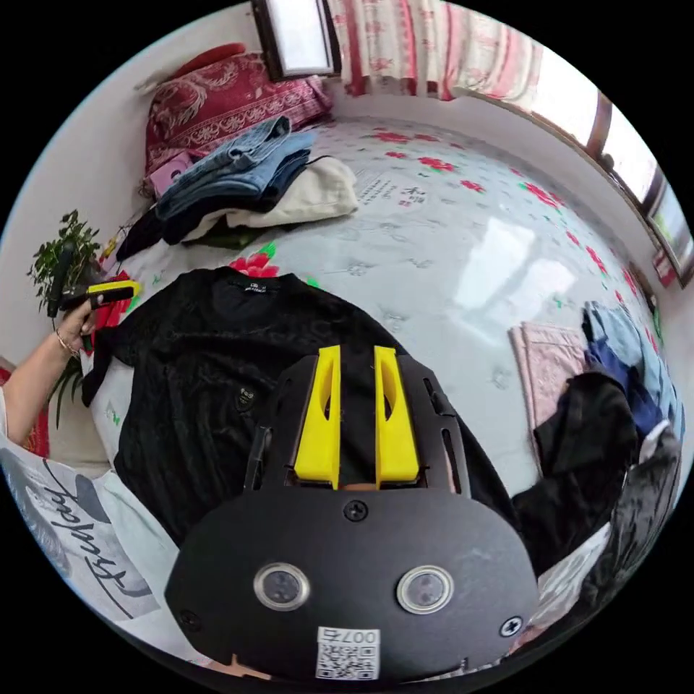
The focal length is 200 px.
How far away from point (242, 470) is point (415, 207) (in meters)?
0.642

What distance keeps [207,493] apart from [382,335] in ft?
1.194

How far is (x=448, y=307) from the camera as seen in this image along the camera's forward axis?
0.310 m

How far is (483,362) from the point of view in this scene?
0.903 feet

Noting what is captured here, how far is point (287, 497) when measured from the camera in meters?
0.047

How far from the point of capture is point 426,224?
386 mm

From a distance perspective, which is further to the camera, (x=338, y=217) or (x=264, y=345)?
(x=338, y=217)

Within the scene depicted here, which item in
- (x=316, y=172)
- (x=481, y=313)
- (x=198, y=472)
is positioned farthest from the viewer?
(x=316, y=172)

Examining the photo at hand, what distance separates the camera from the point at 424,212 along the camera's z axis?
0.404m

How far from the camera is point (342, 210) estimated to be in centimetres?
37.8

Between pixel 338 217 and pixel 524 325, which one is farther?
pixel 338 217

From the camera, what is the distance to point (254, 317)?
32.2cm

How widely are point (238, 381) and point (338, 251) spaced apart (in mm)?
296

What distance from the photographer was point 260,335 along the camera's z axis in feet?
1.013

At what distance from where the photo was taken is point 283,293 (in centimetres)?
33.3

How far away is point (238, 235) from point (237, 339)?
26.1cm

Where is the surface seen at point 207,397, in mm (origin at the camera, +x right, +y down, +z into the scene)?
(-224, 70, 276)

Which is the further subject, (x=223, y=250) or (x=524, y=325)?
(x=223, y=250)

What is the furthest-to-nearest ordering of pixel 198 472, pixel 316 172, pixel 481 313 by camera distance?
pixel 316 172 → pixel 481 313 → pixel 198 472

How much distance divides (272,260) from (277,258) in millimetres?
13

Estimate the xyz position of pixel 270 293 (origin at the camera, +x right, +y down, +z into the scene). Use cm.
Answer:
(-13.8, -10.8, 33.7)

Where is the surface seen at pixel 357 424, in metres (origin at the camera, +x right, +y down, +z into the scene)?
(0.012, 0.088, 0.245)

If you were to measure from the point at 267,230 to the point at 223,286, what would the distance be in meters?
0.177
